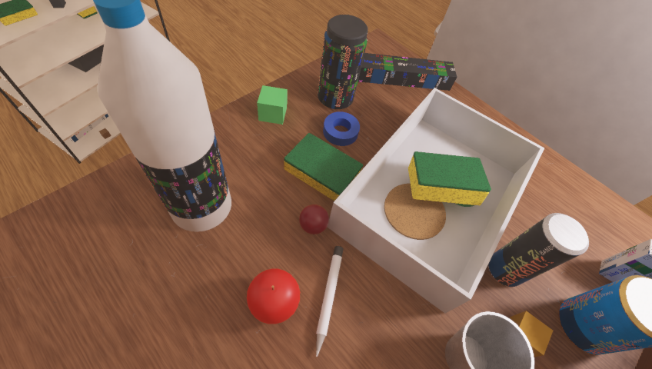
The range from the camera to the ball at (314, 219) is 46.9 cm.
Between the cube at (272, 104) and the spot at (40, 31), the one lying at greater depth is the spot at (40, 31).
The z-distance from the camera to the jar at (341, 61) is 54.6 cm.
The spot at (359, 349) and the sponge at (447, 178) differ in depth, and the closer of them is the spot at (359, 349).
